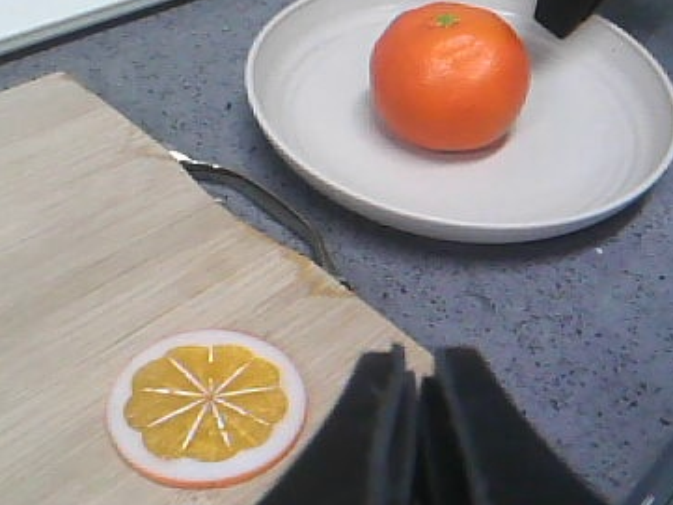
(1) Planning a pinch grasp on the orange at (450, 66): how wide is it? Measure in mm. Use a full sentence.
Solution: Measured across, the orange at (450, 66) comes to 70 mm.
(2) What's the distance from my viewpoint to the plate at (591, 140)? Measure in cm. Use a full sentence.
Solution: From the lens, the plate at (591, 140) is about 43.5 cm away.
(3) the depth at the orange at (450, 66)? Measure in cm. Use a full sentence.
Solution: Looking through the camera, the orange at (450, 66) is about 38.6 cm away.
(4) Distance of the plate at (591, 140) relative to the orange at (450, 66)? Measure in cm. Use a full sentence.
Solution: distance from the orange at (450, 66) to the plate at (591, 140) is roughly 8.9 cm
